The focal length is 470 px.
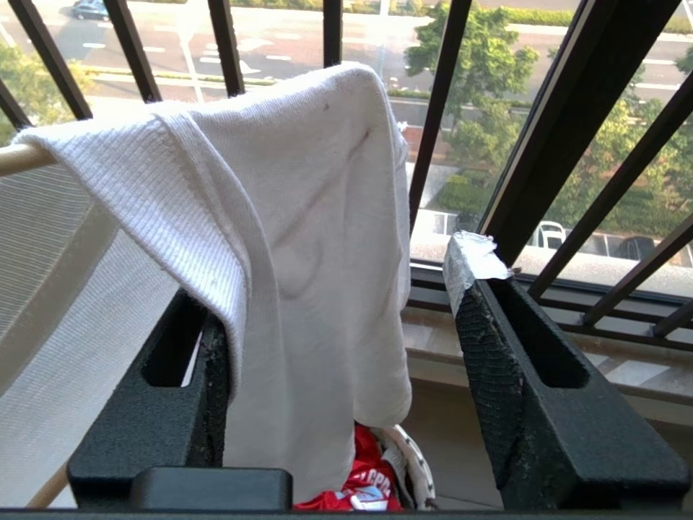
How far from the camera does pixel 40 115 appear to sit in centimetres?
74.2

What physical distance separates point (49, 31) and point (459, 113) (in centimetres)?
56.1

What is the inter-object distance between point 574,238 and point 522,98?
0.247 m

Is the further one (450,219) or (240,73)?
(450,219)

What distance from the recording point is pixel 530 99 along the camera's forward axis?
0.587 metres

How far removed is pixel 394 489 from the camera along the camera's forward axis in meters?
0.778

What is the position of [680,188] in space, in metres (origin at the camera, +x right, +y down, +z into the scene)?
(0.439, -0.094, 0.648)

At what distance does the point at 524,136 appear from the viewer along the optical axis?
62.0 cm

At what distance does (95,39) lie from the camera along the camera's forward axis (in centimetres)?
59.8

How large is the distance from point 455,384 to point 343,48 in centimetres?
82.3

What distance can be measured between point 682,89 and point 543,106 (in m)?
0.129

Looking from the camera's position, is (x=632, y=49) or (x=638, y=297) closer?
(x=632, y=49)

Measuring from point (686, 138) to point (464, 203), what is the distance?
0.291m

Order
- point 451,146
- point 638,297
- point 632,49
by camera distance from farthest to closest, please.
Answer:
point 638,297 > point 451,146 > point 632,49

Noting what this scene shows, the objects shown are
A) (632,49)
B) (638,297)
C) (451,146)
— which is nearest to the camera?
(632,49)

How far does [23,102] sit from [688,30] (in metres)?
0.899

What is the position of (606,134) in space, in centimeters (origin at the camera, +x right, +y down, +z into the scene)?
(32.0, -15.5, 60.1)

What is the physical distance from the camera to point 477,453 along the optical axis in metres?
1.111

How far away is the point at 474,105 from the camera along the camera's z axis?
1.979 ft

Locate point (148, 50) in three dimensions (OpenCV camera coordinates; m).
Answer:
(-0.264, -0.279, 0.600)

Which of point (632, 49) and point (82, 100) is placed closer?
point (632, 49)

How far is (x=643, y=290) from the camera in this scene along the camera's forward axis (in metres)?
0.871

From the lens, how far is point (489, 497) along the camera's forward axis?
3.517 feet
